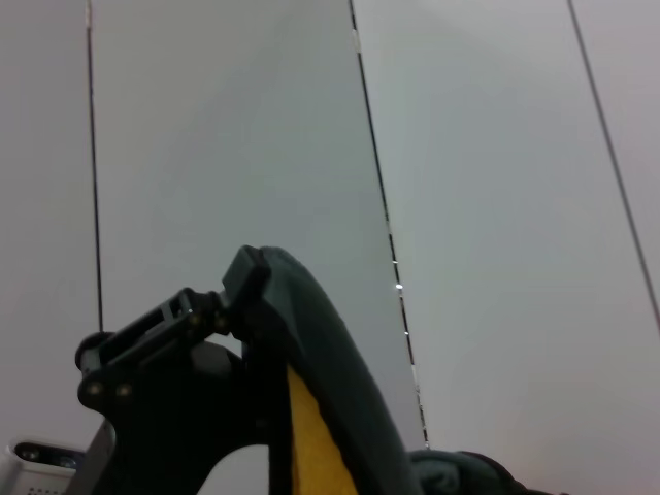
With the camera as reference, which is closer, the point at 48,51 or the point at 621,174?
the point at 621,174

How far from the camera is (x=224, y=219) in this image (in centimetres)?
83.4

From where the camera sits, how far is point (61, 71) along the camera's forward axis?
83.2 cm

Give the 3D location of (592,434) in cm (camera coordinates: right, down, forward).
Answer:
(23.2, 16.8, 57.2)

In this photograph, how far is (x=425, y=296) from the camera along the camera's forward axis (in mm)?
807

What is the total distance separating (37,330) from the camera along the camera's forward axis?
2.415 ft

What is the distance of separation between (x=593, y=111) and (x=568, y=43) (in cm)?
7.5

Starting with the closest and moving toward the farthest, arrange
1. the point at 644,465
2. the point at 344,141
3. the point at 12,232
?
the point at 644,465 → the point at 12,232 → the point at 344,141

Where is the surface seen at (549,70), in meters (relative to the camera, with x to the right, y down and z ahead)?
(0.207, -0.175, 0.615)

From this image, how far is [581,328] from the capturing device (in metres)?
0.582

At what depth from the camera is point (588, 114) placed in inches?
22.53

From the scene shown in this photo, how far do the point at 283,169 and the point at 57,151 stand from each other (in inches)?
11.41

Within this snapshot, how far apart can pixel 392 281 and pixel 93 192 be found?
409mm

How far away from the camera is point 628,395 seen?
1.763 ft

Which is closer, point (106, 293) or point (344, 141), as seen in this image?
point (106, 293)

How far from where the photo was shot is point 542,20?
62.2 cm

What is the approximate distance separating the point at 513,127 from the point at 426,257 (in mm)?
212

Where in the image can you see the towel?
[321,352]
